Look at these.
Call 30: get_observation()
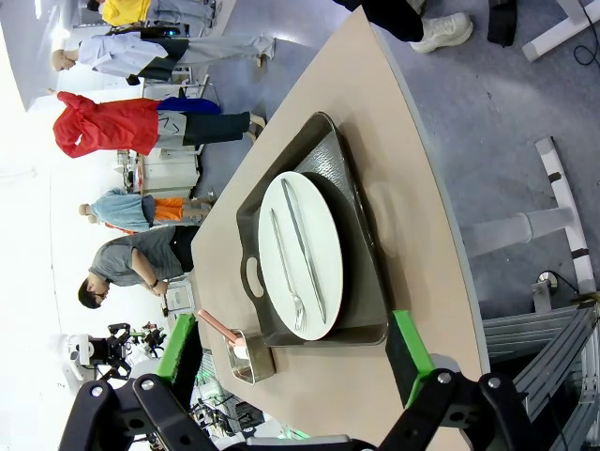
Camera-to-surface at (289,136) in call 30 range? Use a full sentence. The surface at (289,136) in call 30 lies at roughly 21.2 inches from the camera.
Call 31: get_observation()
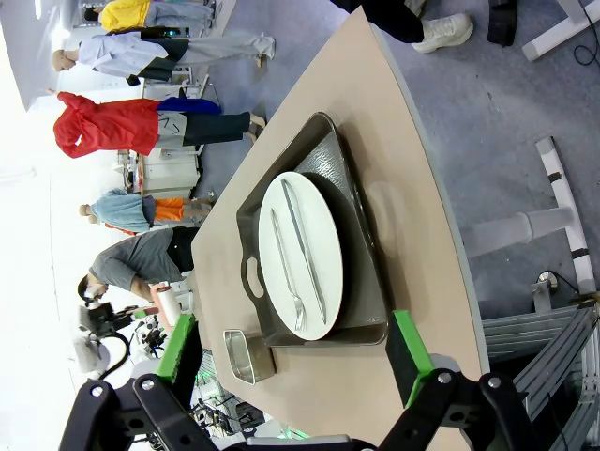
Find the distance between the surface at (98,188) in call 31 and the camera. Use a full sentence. Relative to the camera, the surface at (98,188) in call 31 sits at a depth of 152.5 inches.
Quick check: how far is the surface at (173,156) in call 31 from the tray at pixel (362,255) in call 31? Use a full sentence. A string stretched from the surface at (173,156) in call 31 to the tray at pixel (362,255) in call 31 would measure 166.7 inches.
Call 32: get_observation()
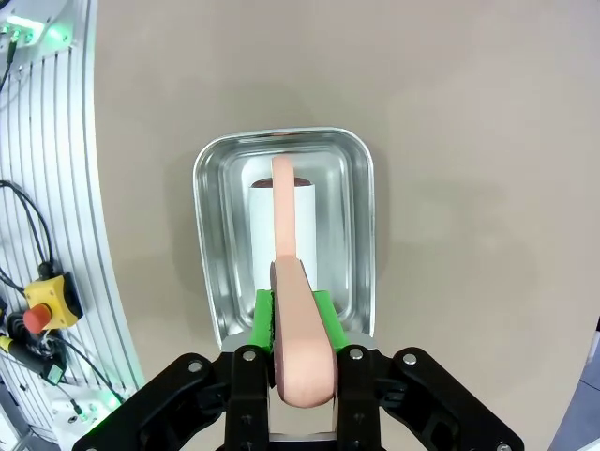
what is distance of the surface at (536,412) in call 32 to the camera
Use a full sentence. From the lens, the surface at (536,412) in call 32 is about 14.0 inches away.
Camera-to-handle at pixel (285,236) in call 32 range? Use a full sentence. In camera coordinates, the handle at pixel (285,236) in call 32 has a depth of 7.0 inches.
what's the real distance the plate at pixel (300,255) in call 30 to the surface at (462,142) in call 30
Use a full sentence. The plate at pixel (300,255) in call 30 and the surface at (462,142) in call 30 are 37.1 inches apart.
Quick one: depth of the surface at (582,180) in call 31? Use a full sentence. The camera is separated from the surface at (582,180) in call 31 by 30.1 inches.
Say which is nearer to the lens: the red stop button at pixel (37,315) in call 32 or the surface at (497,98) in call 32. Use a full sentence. Between the red stop button at pixel (37,315) in call 32 and the surface at (497,98) in call 32, the one closer to the camera is the surface at (497,98) in call 32.
